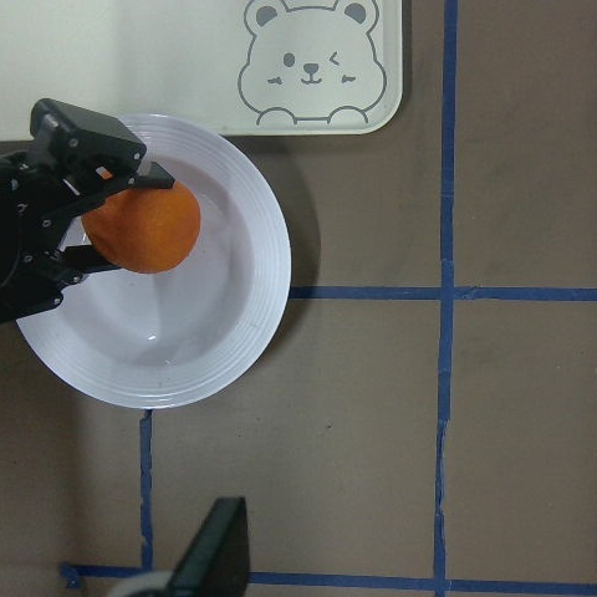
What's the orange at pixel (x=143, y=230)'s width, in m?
Looks like 0.071m.
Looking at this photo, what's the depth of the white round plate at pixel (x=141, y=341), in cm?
It's about 45.9cm away.
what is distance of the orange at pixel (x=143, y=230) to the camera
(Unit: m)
0.377m or so.
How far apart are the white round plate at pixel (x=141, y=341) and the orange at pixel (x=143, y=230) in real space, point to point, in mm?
Looks like 120mm.
